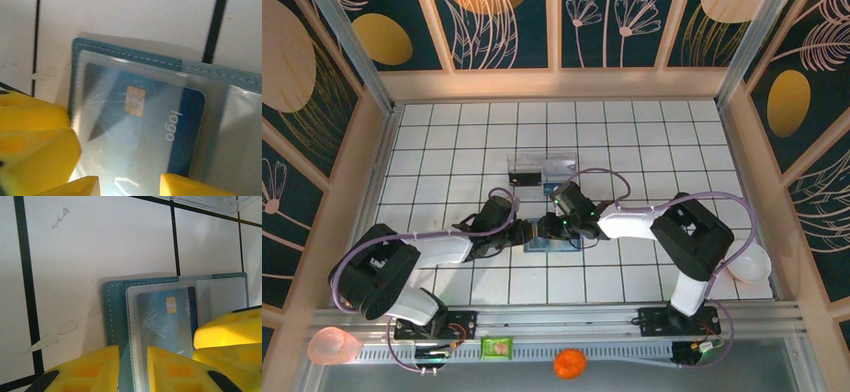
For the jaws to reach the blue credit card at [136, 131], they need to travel 3 millimeters to the right, 15 millimeters up and 15 millimeters forward.
